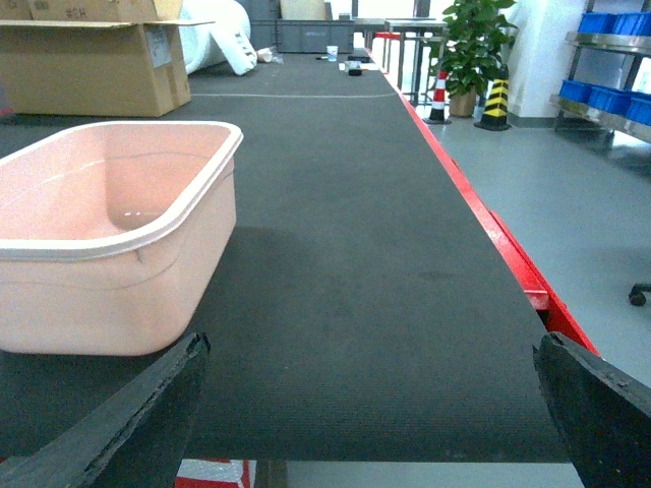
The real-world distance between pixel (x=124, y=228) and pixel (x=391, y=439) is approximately 47 centimetres.
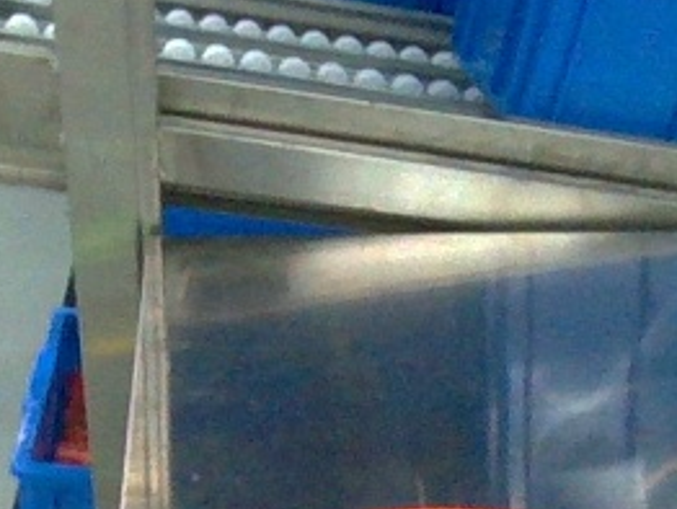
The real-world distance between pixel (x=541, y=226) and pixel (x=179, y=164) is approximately 27 centimetres.
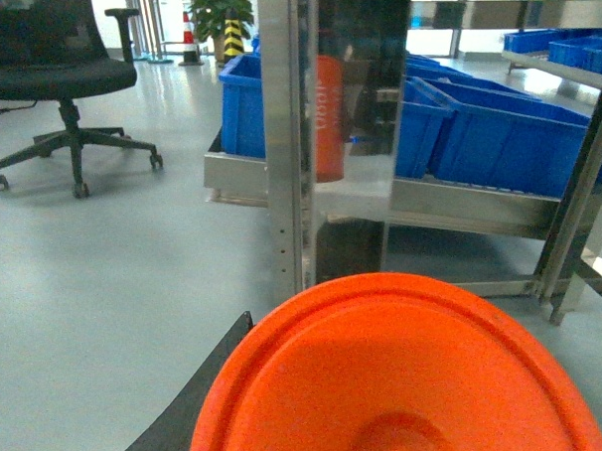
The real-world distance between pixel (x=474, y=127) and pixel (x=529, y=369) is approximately 87 centimetres.
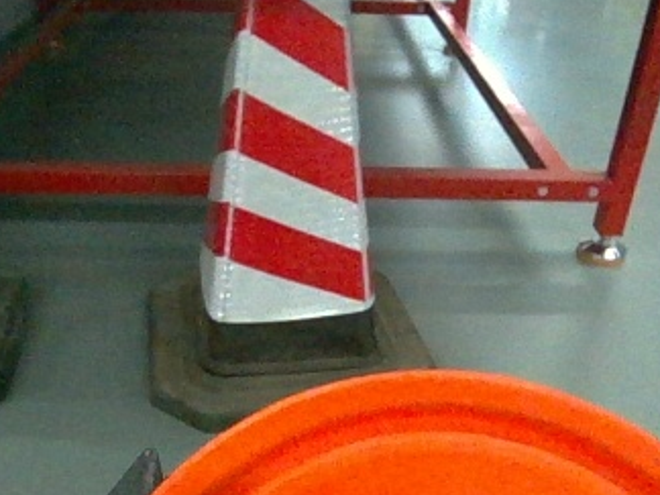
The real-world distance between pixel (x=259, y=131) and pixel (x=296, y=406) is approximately 85 centimetres.
